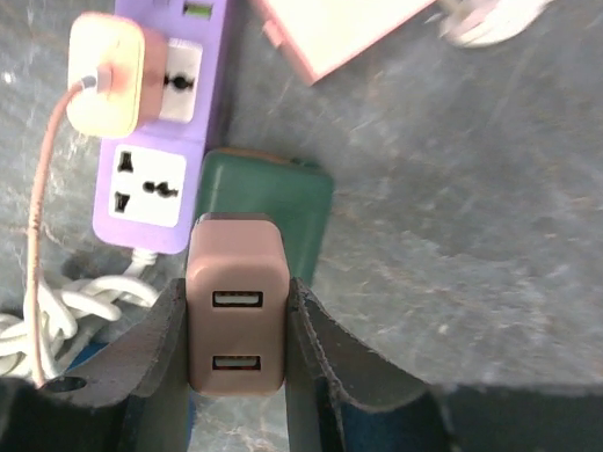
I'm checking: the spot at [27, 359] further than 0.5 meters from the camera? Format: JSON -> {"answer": false}
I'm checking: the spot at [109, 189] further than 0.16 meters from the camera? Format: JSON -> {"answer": true}
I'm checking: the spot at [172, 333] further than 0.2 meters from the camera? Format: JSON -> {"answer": false}
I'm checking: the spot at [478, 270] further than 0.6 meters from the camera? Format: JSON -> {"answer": false}
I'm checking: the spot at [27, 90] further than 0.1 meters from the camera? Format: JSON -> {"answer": true}
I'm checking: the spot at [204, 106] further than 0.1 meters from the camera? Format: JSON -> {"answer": true}
